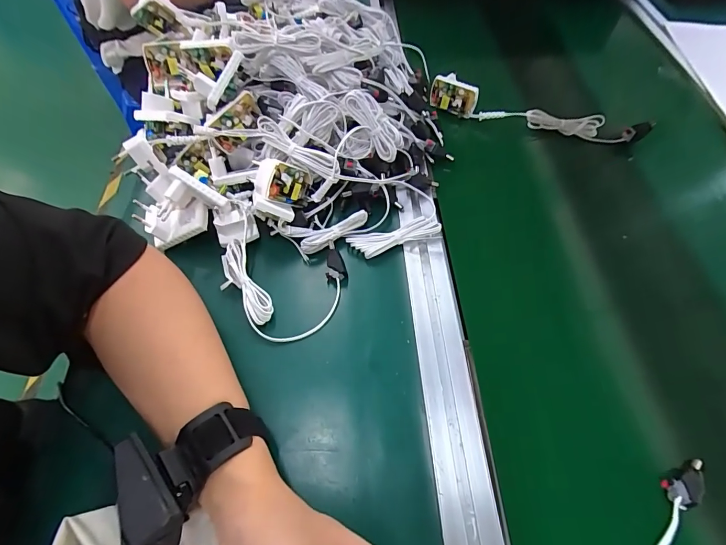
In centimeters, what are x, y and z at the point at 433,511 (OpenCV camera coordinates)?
(4.8, 16.4, 26.7)

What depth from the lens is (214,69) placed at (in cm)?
41.7

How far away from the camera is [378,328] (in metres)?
0.35

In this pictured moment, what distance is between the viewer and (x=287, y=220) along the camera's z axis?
1.219ft

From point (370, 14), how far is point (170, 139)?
0.35 m

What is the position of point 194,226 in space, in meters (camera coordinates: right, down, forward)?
(-0.163, -0.044, 0.376)

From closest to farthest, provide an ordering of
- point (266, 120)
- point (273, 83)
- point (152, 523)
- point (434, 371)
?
point (152, 523), point (434, 371), point (266, 120), point (273, 83)

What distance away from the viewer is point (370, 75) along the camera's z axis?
44.4 cm

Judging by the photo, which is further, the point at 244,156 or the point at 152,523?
the point at 244,156

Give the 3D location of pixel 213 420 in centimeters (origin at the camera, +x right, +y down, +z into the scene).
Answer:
(-9.5, 9.4, 24.7)

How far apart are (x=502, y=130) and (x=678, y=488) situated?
16.51 inches

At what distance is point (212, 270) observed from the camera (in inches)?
14.97

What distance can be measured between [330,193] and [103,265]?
8.34 inches

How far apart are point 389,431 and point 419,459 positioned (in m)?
0.03

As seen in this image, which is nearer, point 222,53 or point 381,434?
point 381,434

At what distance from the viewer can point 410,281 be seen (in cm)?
36.8

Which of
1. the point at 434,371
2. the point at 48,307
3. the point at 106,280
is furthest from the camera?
the point at 434,371

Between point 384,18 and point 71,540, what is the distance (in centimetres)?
64.6

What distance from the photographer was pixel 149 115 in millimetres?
395

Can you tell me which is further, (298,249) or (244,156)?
(244,156)

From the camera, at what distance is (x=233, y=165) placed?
0.44 m

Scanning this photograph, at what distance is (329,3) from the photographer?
1.775ft

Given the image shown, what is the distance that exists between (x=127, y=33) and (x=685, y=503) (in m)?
1.20
